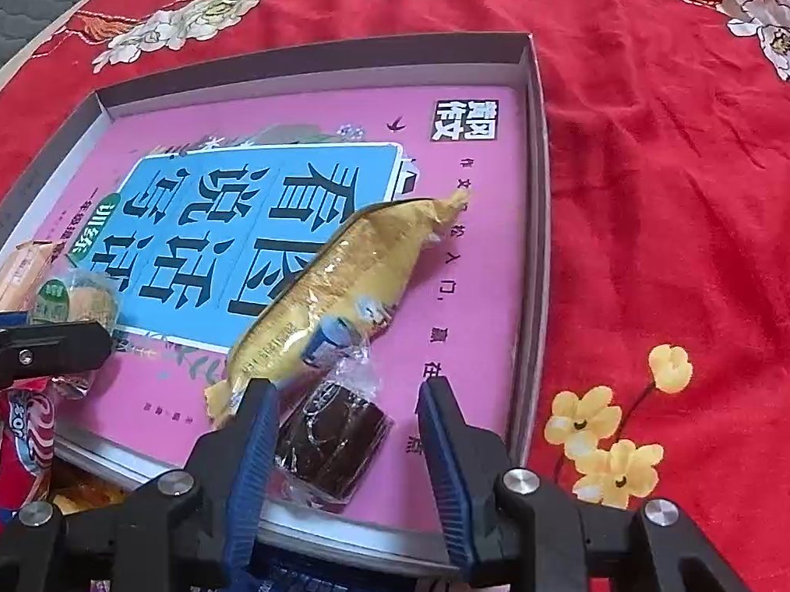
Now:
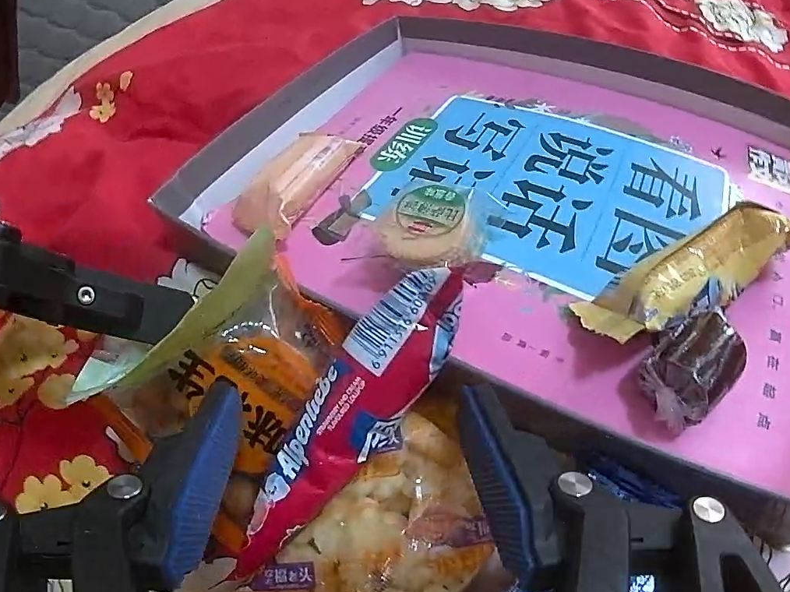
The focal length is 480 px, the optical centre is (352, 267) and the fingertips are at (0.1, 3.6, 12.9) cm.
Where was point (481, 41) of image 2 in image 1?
[164, 90]
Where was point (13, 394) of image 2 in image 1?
out of view
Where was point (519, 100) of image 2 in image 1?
[193, 143]
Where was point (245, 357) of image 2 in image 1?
out of view
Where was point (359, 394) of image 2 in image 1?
out of view
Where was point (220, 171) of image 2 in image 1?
out of view
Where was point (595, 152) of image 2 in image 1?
[249, 178]
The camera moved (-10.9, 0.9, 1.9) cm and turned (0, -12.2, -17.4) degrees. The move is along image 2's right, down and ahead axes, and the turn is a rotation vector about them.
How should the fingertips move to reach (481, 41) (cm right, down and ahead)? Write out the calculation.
Same point in image 1: (164, 90)
Lens distortion: too large to triangulate
Depth by eye ≈ 28.8 cm
Right of the camera ≈ 8.7 cm
Down from the camera ≈ -15.2 cm
From the fingertips = (right, down, depth) - fingertips = (8.7, -15.2, 28.8) - (0.1, 3.6, 12.9) = (8.6, -18.8, 15.9) cm
Would the fingertips close on that exact spot? no
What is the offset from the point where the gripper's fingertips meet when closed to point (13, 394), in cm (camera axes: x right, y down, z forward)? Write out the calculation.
Same point in image 1: out of view, so can't triangulate
Depth by eye ≈ 18.2 cm
Right of the camera ≈ -16.3 cm
Down from the camera ≈ 6.1 cm
From the fingertips = (right, down, depth) - fingertips = (-16.3, 6.1, 18.2) - (0.1, 3.6, 12.9) = (-16.4, 2.5, 5.3) cm
Would the fingertips close on that exact spot? no
